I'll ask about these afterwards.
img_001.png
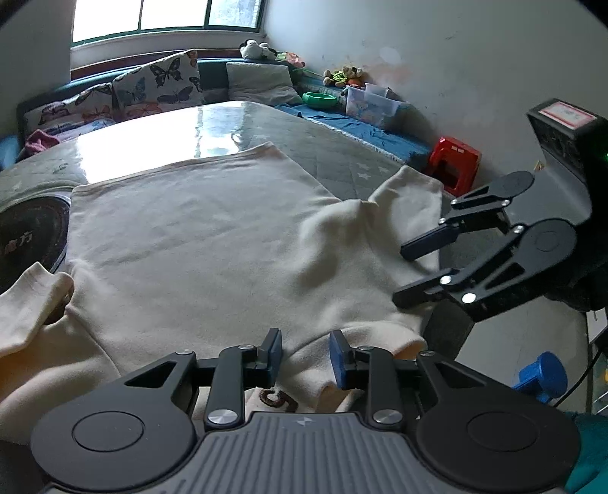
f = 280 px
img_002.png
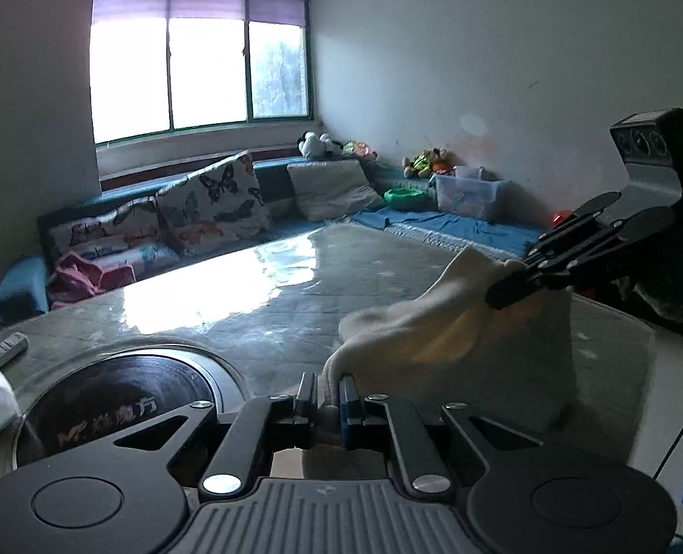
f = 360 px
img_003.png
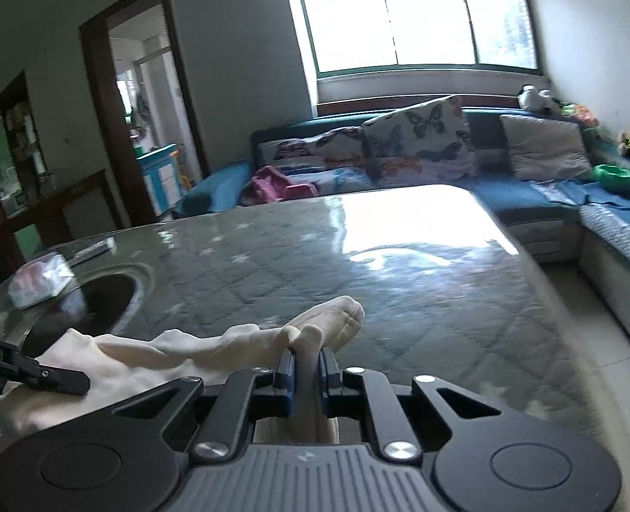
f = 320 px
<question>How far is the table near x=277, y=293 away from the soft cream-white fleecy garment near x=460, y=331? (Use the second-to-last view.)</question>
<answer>That's roughly 33.9 centimetres.</answer>
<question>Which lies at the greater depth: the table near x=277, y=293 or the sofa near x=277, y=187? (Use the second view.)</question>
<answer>It's the sofa.</answer>
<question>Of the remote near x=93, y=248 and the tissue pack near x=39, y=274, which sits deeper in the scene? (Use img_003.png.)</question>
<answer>The remote is further.</answer>
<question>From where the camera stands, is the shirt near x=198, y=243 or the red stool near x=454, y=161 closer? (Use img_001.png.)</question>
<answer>The shirt is closer to the camera.</answer>
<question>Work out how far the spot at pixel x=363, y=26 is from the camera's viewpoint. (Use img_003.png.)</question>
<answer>216.0 centimetres, roughly.</answer>
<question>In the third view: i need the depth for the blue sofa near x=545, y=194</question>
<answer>Around 130.5 centimetres.</answer>
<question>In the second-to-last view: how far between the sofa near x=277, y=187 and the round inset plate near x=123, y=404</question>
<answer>Around 208.3 centimetres.</answer>
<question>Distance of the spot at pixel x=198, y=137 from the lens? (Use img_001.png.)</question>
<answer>41.7 centimetres.</answer>
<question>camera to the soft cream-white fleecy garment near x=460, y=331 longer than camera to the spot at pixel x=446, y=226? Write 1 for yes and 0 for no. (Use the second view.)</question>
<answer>0</answer>
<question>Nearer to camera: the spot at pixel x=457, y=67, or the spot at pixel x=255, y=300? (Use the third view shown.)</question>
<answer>Should be the spot at pixel x=255, y=300.</answer>
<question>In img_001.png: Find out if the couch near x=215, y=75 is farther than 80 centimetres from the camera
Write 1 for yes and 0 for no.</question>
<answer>1</answer>
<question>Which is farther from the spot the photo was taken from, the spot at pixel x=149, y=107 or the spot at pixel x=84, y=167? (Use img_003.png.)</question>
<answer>The spot at pixel x=149, y=107 is the farther one.</answer>
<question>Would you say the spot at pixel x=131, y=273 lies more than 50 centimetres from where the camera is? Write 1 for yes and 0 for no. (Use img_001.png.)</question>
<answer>0</answer>
